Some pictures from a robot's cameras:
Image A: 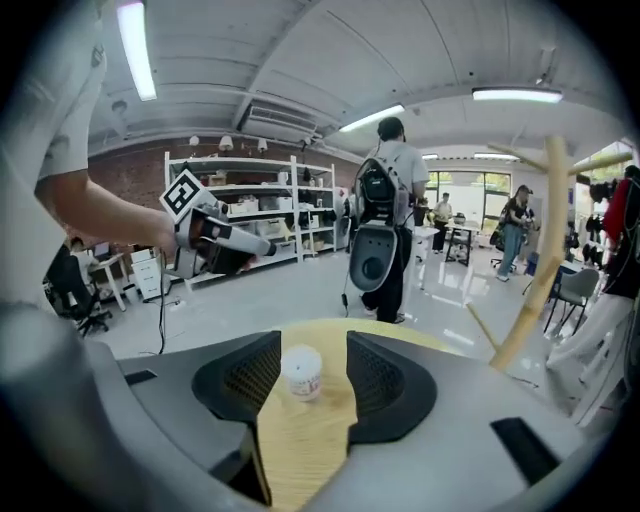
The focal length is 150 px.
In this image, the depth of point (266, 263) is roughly 2.57 m.
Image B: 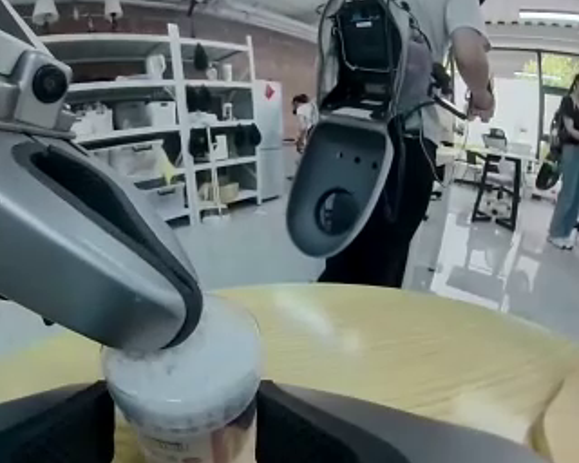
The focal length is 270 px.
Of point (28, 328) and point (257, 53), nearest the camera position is point (28, 328).
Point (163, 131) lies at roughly 2.28 m from the camera.
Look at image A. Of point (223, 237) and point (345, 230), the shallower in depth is point (223, 237).
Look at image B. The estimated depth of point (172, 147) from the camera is 2.50 m.
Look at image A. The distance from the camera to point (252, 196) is 2.37 m.
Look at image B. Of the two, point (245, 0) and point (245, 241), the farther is point (245, 0).
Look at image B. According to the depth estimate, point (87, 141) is 1.80 m from the camera.
